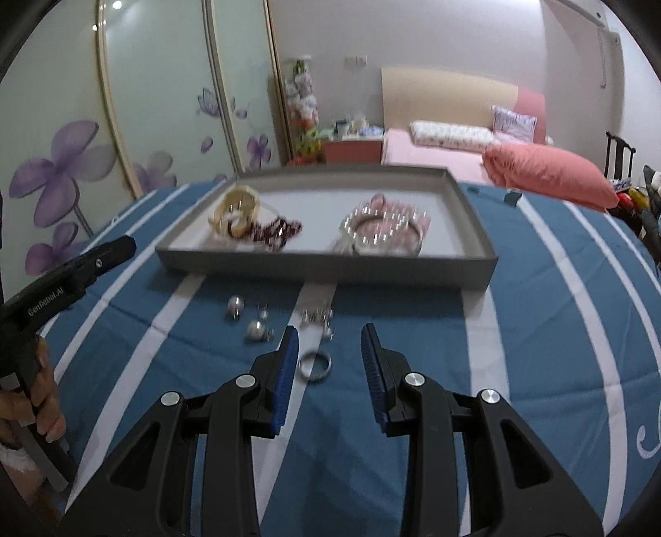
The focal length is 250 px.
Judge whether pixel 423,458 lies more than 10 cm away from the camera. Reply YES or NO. NO
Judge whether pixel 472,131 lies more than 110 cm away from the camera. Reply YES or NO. YES
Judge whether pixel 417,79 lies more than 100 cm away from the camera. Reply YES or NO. YES
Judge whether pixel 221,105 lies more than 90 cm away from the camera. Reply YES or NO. YES
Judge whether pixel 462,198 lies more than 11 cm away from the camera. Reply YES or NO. YES
